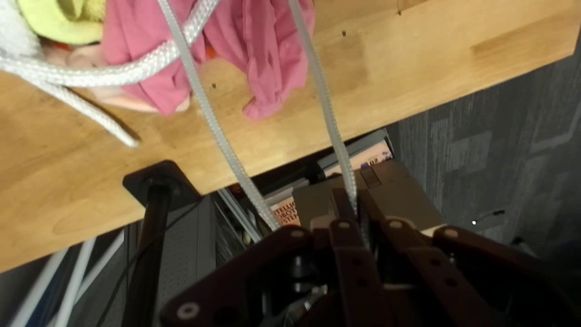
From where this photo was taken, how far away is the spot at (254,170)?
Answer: approximately 48.8 cm
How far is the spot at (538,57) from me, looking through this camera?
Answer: approximately 45.1 cm
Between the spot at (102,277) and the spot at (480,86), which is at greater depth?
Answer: the spot at (102,277)
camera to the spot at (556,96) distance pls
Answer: approximately 171.6 cm
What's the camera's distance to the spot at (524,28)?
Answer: approximately 41.8 cm
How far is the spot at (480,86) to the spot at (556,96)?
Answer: approximately 168.7 cm
